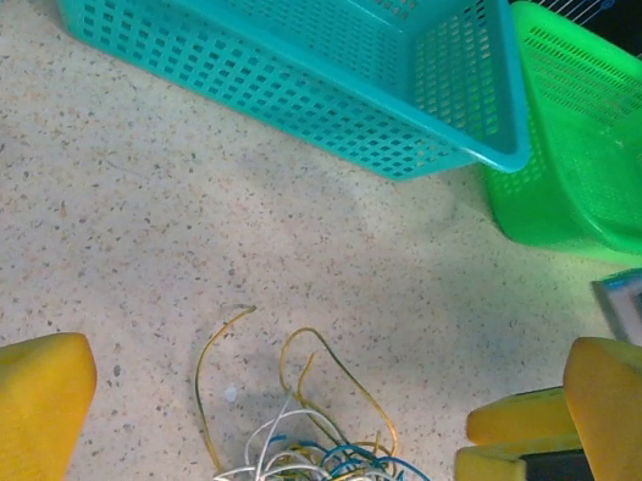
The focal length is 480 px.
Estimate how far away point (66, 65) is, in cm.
30.4
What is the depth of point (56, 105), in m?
0.289
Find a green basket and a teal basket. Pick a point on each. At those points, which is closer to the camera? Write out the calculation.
Green basket: at (612, 187), depth: about 59.4 cm
Teal basket: at (343, 20), depth: about 46.5 cm
Depths: 46.5 < 59.4
Closer to the camera: teal basket
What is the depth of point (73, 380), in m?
0.088
